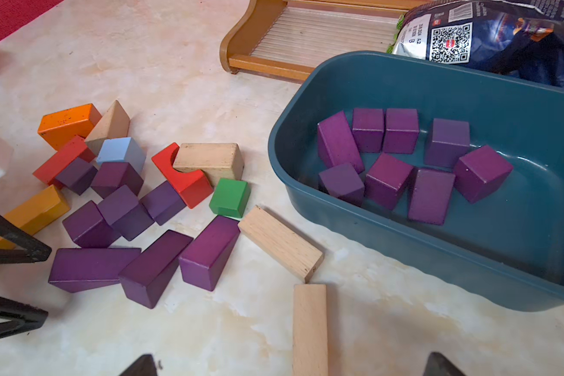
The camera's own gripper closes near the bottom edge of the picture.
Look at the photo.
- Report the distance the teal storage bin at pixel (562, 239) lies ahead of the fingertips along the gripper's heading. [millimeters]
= 129
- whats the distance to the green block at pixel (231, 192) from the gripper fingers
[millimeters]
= 197
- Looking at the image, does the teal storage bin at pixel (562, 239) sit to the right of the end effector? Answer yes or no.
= yes
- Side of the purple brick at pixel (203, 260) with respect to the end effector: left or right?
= left
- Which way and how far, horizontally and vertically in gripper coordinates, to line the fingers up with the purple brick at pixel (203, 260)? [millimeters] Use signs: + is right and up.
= -68, -52
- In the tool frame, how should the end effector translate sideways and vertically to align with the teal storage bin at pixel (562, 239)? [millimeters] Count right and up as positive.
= 212, -35
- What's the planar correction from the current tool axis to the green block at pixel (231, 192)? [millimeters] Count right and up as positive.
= -54, -24
